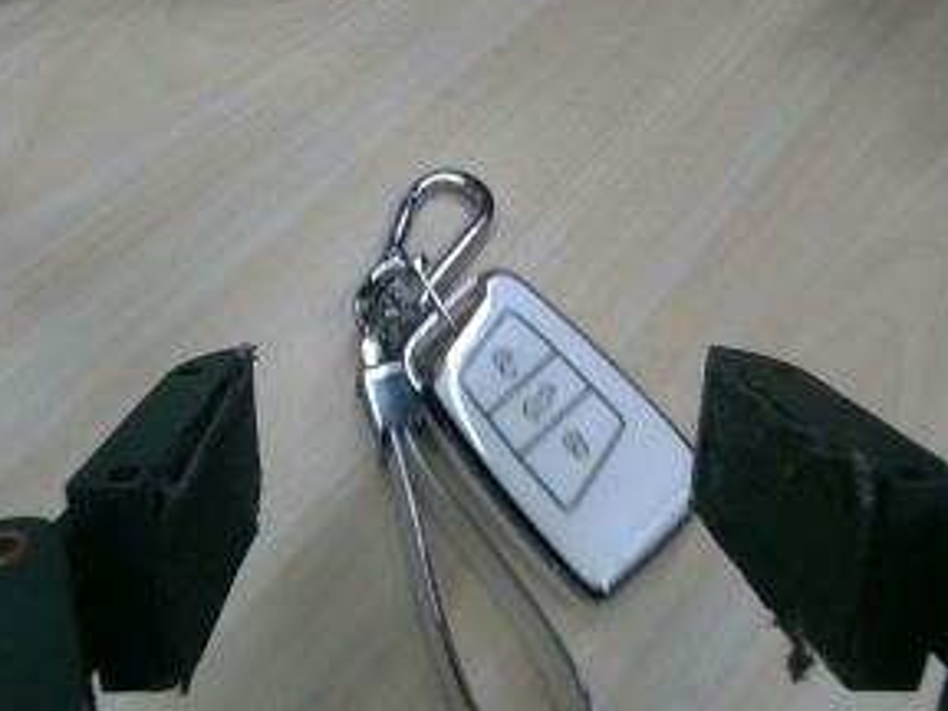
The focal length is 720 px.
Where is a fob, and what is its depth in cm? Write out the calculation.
Location: (577, 452)
Edge pixels: (442, 307), (658, 542)
Size in the image = sqrt((658 - 442)**2 + (542 - 307)**2) = 319 px
True size ~ 6.4 cm
Distance from the camera = focal length * true size / size in the image = 720 * 6.4 / 319 = 14.4 cm
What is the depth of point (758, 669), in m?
0.144
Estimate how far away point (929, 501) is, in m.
0.066
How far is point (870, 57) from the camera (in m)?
0.222
